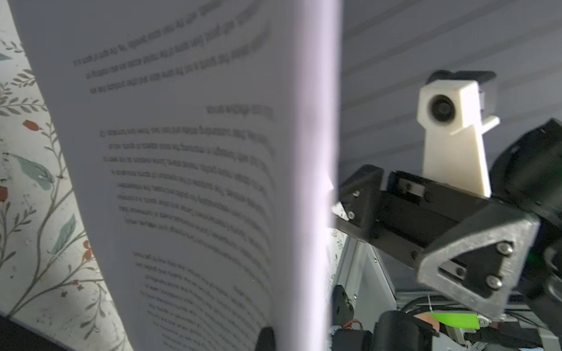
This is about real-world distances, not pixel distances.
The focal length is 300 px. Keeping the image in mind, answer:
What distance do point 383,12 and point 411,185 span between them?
0.349m

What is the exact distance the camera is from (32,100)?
0.727ft

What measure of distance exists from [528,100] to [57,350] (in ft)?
2.108

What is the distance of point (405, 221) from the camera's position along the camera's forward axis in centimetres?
26.0

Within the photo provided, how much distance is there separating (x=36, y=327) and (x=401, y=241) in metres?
0.273

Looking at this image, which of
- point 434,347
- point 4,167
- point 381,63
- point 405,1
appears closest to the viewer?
point 4,167

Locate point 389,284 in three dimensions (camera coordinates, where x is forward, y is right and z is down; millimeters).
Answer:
(781, 280, 262)

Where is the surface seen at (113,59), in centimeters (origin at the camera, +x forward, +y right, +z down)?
(9.8, -5.5, -3.6)

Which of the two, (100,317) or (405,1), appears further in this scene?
(405,1)

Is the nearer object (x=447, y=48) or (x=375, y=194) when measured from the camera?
(x=375, y=194)

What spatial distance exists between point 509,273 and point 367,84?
0.427 meters

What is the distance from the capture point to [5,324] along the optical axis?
185 mm

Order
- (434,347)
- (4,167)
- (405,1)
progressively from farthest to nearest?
(405,1), (434,347), (4,167)

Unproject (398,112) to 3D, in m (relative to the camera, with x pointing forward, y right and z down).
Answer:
(0.559, 0.217, -0.109)

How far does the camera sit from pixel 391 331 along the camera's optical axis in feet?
1.342

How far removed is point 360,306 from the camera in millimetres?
606

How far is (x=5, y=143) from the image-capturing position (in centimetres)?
20.4

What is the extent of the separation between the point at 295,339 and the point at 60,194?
228 mm

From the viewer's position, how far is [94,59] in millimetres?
103

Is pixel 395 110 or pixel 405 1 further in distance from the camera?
pixel 395 110

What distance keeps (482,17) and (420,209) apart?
36.3cm

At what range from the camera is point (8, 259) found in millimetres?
194

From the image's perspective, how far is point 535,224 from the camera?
179mm
